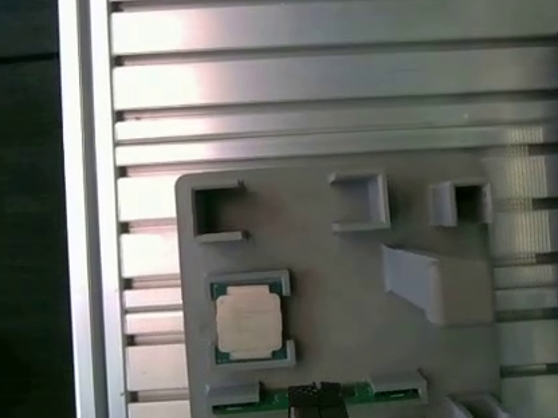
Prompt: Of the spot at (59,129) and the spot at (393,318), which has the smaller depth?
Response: spot at (393,318)

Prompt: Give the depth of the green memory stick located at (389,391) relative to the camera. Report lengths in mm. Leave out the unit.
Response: 354

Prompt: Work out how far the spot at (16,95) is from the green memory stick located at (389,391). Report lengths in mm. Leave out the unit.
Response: 1178

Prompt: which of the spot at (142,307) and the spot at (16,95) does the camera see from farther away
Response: spot at (16,95)

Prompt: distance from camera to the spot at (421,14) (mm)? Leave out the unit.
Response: 383

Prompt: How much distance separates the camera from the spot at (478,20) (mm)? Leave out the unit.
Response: 383

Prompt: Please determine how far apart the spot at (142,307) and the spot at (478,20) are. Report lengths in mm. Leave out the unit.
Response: 320

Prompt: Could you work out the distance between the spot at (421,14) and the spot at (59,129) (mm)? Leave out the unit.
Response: 1046

